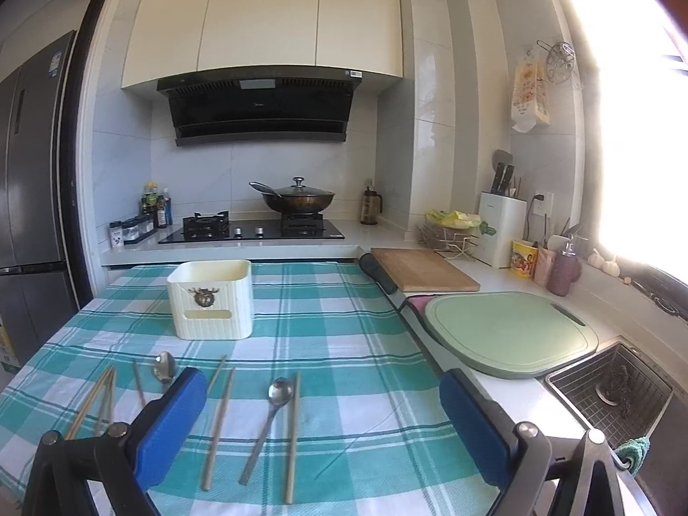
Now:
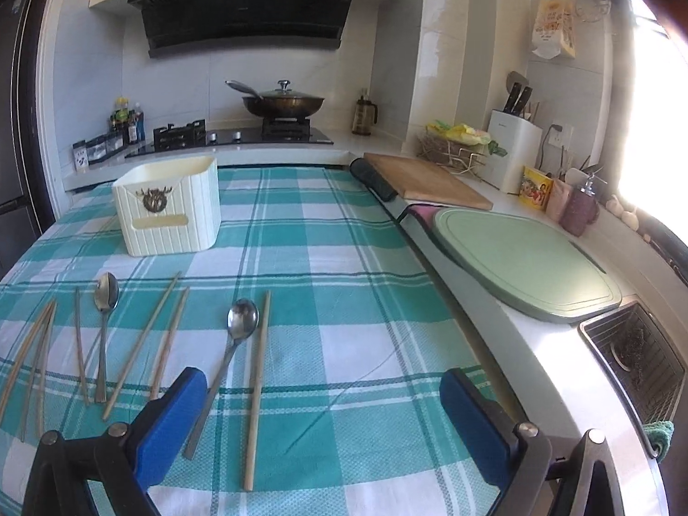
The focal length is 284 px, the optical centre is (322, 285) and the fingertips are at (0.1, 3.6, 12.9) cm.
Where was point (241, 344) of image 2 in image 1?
[280, 410]
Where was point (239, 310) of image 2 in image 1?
[278, 385]
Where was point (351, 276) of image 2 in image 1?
[361, 359]
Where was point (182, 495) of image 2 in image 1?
[239, 508]
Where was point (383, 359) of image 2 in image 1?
[384, 418]
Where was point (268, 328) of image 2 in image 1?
[299, 398]
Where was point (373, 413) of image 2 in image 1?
[377, 453]
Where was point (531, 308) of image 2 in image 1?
[501, 372]
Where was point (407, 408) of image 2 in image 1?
[401, 449]
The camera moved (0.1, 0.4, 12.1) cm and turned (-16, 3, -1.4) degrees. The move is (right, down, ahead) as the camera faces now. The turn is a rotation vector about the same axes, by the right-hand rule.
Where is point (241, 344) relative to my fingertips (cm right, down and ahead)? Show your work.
In image 1: (280, 410)
Lens distortion: small
Corrected for the turn = (280, 410) rotated by (16, -3, 1.4) degrees = (266, 323)
Parallax in x = 266 − 241 = 25 px
Pixels from centre = 266 − 322 = -56 px
Depth = (focal length × move right − pixels from centre × move ahead) / parallax = (284 × 0.1 − (-56) × 12.1) / 25 = (28.4 − (-677.6)) / 25 = 706 / 25 = 28.2 cm
Right of the camera ≈ -8.4 cm
Down from the camera ≈ 6.2 cm
Offset = (right, down, depth) − fingertips = (-8.4, 6.2, 28.2) − (0.1, 3.6, 12.9) = (-8.5, 2.6, 15.3) cm
If I closed now, would that point be between the fingertips? no
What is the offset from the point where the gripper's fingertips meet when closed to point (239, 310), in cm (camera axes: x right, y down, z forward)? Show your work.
In image 1: (278, 385)
Lens distortion: small
Corrected for the turn = (278, 385) rotated by (16, -3, 1.4) degrees = (264, 301)
Parallax in x = 264 − 239 = 25 px
Pixels from centre = 264 − 322 = -58 px
Depth = (focal length × move right − pixels from centre × move ahead) / parallax = (284 × 0.1 − (-58) × 12.1) / 25 = (28.4 − (-701.8)) / 25 = 730.2 / 25 = 29.2 cm
Right of the camera ≈ -8.8 cm
Down from the camera ≈ 2.7 cm
Offset = (right, down, depth) − fingertips = (-8.8, 2.7, 29.2) − (0.1, 3.6, 12.9) = (-8.9, -0.9, 16.3) cm
If I closed now, would that point be between the fingertips? no
